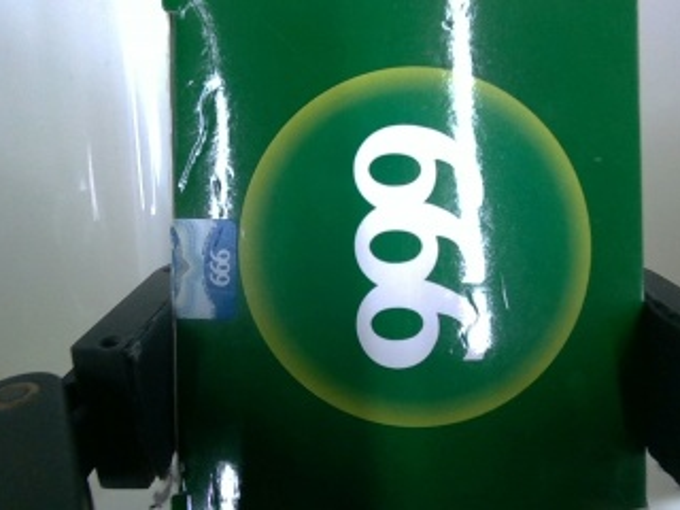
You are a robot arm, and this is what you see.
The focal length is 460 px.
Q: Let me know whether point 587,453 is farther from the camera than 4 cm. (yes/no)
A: Yes.
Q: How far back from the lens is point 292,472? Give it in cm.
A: 7.6
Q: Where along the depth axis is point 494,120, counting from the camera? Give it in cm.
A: 7.4
